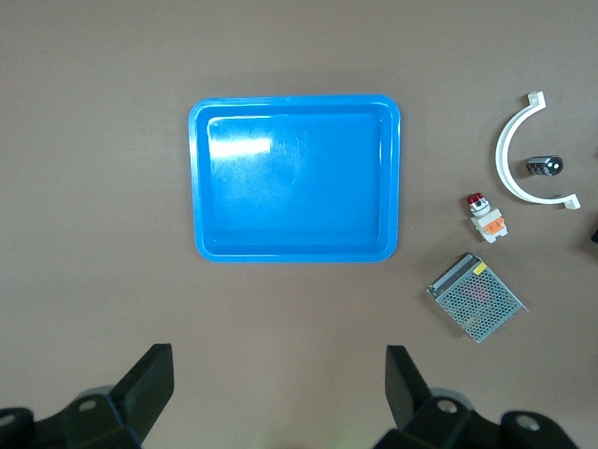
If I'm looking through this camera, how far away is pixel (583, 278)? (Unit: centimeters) Around 62.2 centimeters.
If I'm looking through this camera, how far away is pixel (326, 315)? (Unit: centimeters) Around 65.0 centimeters.
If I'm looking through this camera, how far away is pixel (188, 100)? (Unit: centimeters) Around 59.6 centimeters.
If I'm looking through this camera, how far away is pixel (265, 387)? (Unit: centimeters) Around 67.8 centimeters.
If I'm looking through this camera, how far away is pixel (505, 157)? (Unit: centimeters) Around 57.1 centimeters.
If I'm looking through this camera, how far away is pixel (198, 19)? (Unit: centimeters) Around 57.5 centimeters.
